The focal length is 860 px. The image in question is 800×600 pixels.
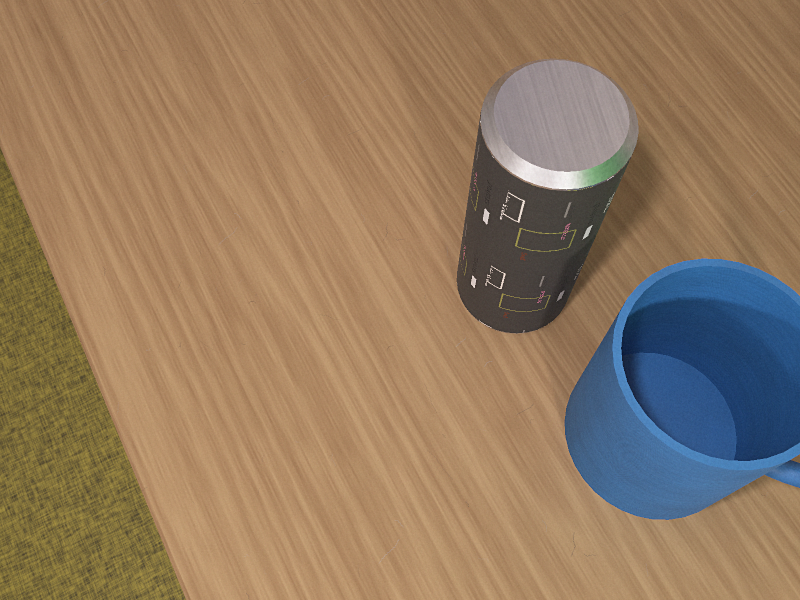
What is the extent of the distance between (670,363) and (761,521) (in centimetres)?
7.6

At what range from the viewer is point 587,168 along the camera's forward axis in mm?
277

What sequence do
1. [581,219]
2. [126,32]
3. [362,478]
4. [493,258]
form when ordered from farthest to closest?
[126,32]
[362,478]
[493,258]
[581,219]

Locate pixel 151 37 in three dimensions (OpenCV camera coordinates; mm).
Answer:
(-135, -143, 468)

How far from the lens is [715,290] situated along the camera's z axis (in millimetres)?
326

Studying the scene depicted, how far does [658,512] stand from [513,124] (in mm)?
173

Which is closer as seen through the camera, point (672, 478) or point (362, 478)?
point (672, 478)

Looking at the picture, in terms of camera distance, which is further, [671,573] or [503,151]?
[671,573]

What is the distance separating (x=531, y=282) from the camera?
343 millimetres

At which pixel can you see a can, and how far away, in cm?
(540, 189), 28.1 cm

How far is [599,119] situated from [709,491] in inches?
5.47

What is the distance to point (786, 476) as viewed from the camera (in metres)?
0.345

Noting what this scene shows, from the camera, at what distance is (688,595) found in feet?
1.153

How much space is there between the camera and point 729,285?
1.050 feet

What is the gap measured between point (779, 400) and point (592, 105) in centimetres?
14.0

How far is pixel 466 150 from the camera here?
1.440ft

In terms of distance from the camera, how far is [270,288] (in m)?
0.407

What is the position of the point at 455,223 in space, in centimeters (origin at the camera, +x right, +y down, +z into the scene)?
(2.7, -3.7, 42.2)
